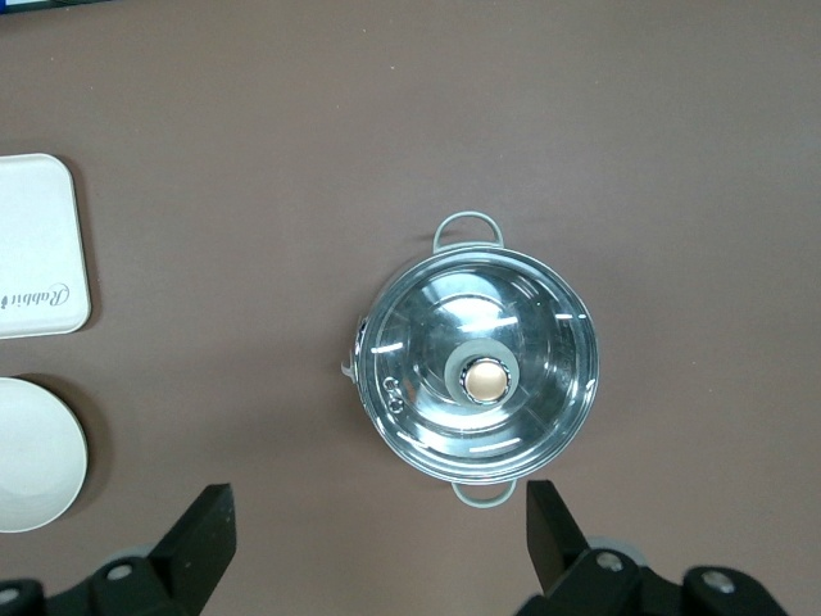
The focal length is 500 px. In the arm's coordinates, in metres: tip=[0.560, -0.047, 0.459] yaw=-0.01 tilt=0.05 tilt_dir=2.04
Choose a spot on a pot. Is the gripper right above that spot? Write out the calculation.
Pot: at (475, 366)
Spot straight below the gripper: (408, 335)
Offset right in the image ≈ 0.063 m
Offset up in the image ≈ -0.013 m
Image right, in the arm's axes = (cos(yaw), sin(yaw)) = (cos(-0.01), sin(-0.01)) = (1.000, -0.010)
Image up, in the arm's axes = (-sin(yaw), cos(yaw)) = (0.010, 1.000)
Move = offset right * image right + offset up * image up = 0.063 * (1.000, -0.010) + (-0.013) * (0.010, 1.000) = (0.063, -0.014) m
New position = tip + move = (0.560, -0.047) + (0.063, -0.014) = (0.623, -0.061) m
Length of the move = sqrt(0.063^2 + (-0.014)^2) = 0.065 m
Lined up (within 0.02 m)? 0.065 >= 0.02, so no
